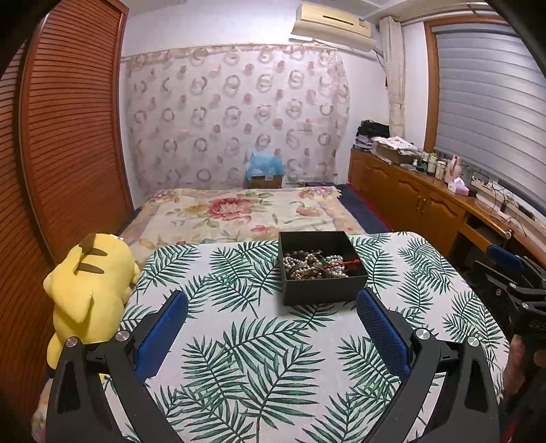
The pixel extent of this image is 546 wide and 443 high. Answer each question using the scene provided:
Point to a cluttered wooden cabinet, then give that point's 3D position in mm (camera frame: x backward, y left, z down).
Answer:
(427, 191), at (-1207, -1123, -295)

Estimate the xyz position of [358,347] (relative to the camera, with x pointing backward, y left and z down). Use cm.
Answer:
(-24.1, -11.9, 16.0)

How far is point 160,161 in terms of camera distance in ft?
6.09

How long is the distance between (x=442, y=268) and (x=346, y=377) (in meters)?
0.36

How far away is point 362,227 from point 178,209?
1.07m

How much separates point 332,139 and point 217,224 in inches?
65.01

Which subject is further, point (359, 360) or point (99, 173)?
point (99, 173)

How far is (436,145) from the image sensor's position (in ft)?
4.65

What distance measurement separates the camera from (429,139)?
1.42 m

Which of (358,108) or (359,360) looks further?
(358,108)

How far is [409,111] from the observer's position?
5.100ft

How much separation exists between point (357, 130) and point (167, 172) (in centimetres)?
213.0

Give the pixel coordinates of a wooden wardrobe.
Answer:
(68, 136)

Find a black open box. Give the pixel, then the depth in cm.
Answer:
[324, 290], 29.3 cm

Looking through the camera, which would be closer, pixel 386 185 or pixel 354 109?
pixel 386 185

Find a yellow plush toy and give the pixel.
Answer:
(89, 290)

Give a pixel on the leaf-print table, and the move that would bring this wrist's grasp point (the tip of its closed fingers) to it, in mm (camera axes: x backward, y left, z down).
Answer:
(239, 341), offset (-124, 45, 114)

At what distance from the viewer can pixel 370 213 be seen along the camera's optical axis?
3.974 feet

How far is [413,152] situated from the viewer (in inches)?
56.33

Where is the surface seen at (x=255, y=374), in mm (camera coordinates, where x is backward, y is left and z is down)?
(-213, 22, 174)

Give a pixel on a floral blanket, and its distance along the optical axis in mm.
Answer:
[239, 211], 1197 mm

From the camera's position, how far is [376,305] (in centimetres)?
8.9

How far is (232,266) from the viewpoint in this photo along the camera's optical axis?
38.4 centimetres
